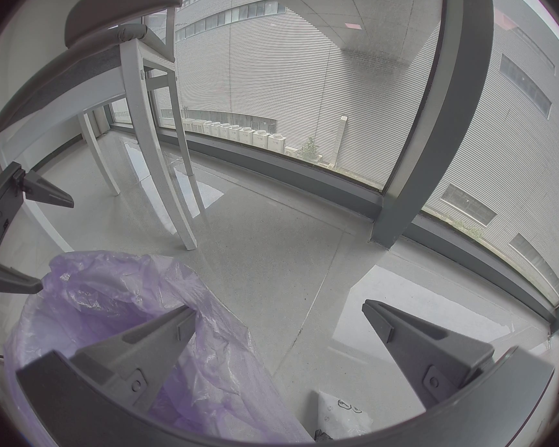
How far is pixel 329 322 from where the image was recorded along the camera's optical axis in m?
0.29

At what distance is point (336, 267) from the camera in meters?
0.37

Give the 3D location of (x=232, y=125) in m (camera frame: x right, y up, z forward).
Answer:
(-0.199, 0.414, 0.633)

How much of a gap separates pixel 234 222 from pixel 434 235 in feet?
1.89

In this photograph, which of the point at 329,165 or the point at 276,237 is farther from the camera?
the point at 329,165

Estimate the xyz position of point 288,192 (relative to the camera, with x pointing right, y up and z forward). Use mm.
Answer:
(31, 102, 544)

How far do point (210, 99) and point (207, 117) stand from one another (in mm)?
94

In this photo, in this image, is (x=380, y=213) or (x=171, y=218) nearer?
(x=171, y=218)

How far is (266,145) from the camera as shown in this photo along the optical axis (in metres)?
0.62

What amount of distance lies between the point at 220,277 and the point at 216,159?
542 millimetres

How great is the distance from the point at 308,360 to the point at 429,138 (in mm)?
452

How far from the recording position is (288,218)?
0.47 m

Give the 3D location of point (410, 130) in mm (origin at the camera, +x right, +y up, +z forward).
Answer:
(339, 240, 325)

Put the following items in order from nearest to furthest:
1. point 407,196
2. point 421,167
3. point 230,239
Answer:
point 421,167 → point 407,196 → point 230,239

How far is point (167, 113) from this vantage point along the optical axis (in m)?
0.79

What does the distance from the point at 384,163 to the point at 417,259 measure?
292 mm

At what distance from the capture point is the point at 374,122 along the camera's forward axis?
1.227 ft

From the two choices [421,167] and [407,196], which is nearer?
[421,167]

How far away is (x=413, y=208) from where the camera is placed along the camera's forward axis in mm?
302

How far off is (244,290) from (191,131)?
0.89 m

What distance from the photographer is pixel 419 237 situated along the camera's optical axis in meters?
0.40

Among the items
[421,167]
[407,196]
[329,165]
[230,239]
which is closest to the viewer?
[421,167]

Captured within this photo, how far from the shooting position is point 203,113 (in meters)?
0.66
